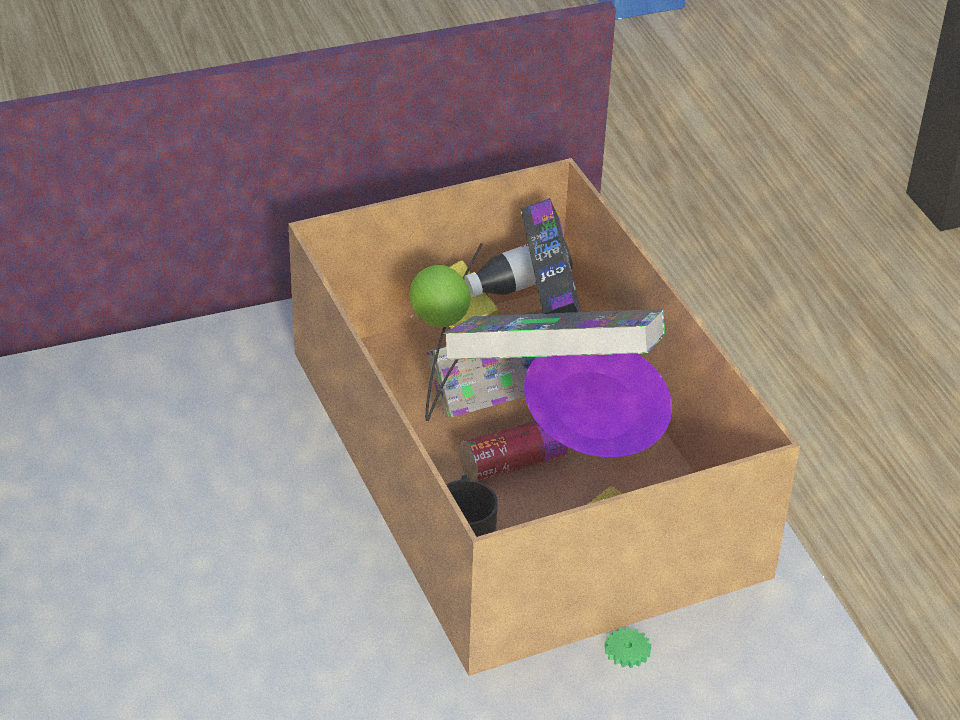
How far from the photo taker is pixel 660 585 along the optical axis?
2.199 m

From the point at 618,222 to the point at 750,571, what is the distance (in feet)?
1.605

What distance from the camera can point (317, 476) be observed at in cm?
239.3

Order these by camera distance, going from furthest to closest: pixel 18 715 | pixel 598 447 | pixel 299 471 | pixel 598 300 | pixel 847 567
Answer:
pixel 847 567, pixel 598 300, pixel 299 471, pixel 598 447, pixel 18 715

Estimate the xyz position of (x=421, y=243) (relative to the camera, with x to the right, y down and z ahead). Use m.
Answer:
(-0.078, -0.155, 2.529)

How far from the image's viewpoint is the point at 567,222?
2.603 m

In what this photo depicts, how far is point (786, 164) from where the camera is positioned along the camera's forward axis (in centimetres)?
400.6

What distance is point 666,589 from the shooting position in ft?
7.246

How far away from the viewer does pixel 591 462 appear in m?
2.422

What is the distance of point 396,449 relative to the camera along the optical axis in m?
2.208

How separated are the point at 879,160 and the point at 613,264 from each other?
1.702 m

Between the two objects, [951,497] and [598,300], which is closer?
[598,300]

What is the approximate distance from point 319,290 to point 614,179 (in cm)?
168.4

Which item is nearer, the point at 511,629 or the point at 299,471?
the point at 511,629

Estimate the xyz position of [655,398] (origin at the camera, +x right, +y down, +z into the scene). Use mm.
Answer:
(213, 47, 2312)

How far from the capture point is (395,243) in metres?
2.510

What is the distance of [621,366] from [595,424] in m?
0.096

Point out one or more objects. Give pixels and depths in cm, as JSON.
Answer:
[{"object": "plate", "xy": [599, 402], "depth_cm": 230.7}, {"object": "book", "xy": [556, 334], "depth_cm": 219.1}]
